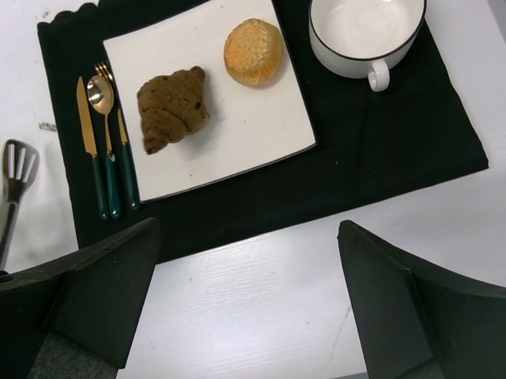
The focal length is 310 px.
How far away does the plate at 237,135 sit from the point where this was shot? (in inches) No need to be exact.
~14in
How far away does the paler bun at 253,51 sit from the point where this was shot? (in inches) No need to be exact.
~12in
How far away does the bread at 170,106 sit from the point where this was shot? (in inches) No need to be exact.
~12in
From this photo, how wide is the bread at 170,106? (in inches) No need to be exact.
~3in
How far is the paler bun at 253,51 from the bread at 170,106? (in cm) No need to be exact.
~10cm
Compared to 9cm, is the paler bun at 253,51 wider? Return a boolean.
false
